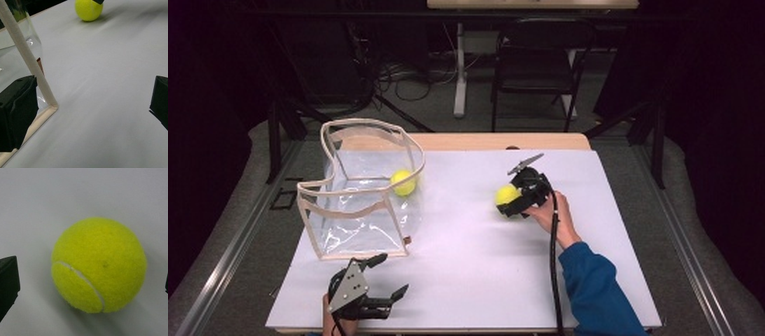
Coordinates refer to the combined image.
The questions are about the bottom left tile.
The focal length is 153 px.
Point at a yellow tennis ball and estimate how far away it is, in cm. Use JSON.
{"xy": [98, 264], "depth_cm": 8.1}
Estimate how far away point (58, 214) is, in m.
0.17
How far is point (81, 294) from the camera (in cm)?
8.6
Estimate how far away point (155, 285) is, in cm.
14.1
